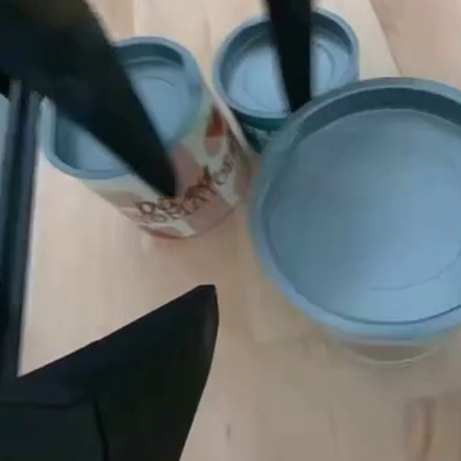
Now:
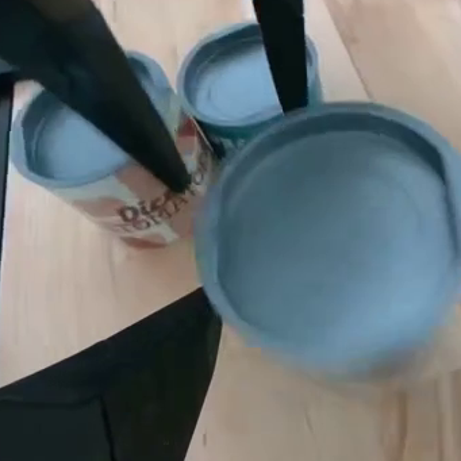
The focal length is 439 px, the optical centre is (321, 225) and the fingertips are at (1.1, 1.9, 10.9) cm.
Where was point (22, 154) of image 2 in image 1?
[50, 142]
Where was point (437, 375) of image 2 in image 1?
out of view
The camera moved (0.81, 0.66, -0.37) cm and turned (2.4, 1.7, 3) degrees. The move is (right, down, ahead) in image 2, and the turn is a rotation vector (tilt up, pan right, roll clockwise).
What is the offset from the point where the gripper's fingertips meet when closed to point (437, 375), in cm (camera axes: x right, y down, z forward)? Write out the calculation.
Match in image 1: out of view, so can't triangulate
Depth by eye ~ 15.9 cm
Right of the camera = (x - centre x) * depth / focal length = (437 - 321) * 15.9 / 439 = 4.2 cm
Down from the camera = (y - centre y) * depth / focal length = (375 - 225) * 15.9 / 439 = 5.4 cm
Offset = (right, down, depth) - fingertips = (4.2, 5.4, 15.9) - (1.1, 1.9, 10.9) = (3.1, 3.5, 5.0) cm
Would closing now pinch that exact spot? no
